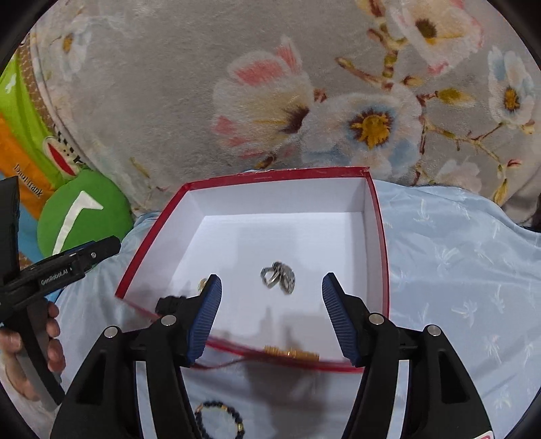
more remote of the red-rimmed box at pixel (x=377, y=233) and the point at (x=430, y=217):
the point at (x=430, y=217)
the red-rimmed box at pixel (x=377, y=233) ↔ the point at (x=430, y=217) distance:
0.16 metres
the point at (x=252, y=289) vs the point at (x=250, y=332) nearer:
the point at (x=250, y=332)
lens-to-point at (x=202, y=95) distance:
0.27 metres
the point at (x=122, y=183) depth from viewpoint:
0.45 metres
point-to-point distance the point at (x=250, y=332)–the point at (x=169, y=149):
0.36 metres
